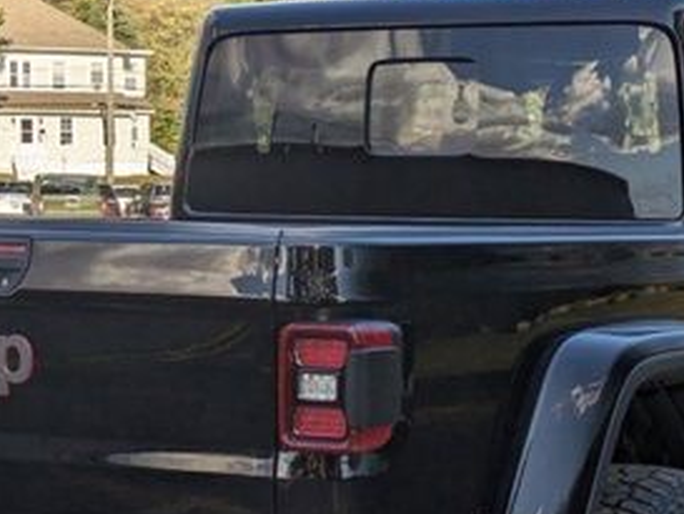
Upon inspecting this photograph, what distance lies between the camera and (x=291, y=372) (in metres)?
3.26

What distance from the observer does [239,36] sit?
5.36m

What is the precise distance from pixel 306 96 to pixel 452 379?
6.19 ft

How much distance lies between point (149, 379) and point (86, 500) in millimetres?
274

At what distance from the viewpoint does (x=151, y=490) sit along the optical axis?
11.2 ft

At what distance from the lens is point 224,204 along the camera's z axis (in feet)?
17.5

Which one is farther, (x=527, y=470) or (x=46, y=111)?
(x=46, y=111)

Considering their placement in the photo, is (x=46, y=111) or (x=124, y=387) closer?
(x=124, y=387)

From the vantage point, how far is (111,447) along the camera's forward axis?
136 inches

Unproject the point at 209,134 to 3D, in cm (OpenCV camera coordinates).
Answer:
(-39, -36, 541)

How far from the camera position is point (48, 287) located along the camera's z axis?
349 centimetres

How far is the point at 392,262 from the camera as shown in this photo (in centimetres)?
331

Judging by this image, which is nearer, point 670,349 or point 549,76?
point 670,349

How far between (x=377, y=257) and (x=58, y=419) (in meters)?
0.71

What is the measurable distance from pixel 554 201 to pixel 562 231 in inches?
27.1

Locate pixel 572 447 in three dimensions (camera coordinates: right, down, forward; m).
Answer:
(0.46, 0.38, 3.63)

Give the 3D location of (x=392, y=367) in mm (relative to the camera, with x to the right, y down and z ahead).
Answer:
(90, 197, 3274)

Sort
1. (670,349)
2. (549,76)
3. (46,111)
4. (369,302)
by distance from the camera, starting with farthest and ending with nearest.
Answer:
1. (46,111)
2. (549,76)
3. (670,349)
4. (369,302)

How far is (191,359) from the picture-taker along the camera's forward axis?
11.0 feet

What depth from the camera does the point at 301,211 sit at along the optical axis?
5154 mm

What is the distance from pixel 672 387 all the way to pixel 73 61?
78.1 metres

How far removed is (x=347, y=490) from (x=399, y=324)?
32 centimetres

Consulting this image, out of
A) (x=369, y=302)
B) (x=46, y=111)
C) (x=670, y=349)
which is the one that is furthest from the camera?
(x=46, y=111)
